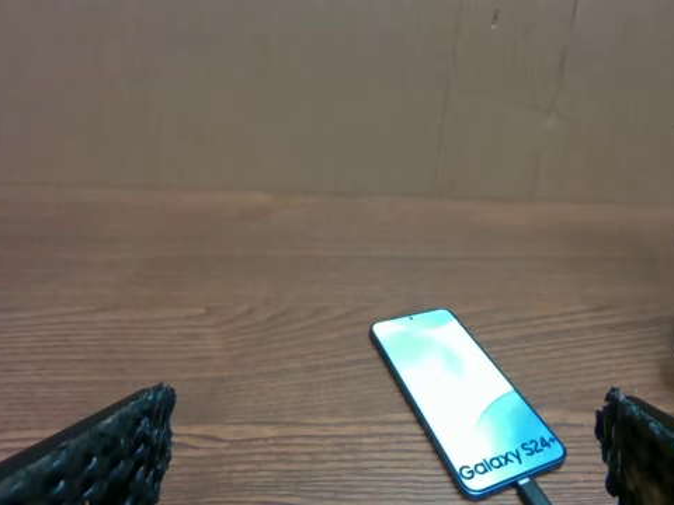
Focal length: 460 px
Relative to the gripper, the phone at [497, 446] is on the right.
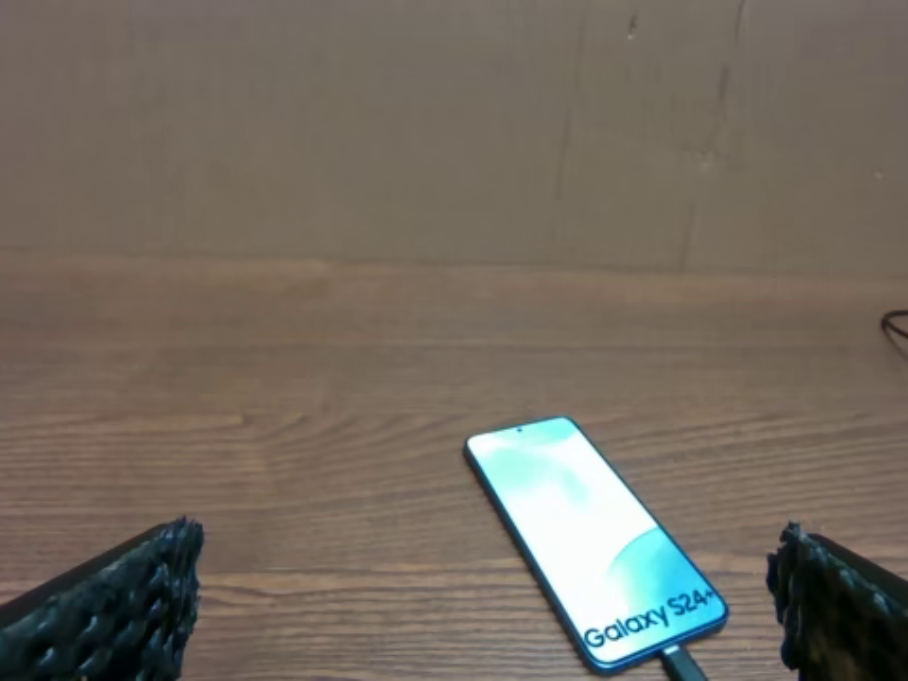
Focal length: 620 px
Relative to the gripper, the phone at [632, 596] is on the right.
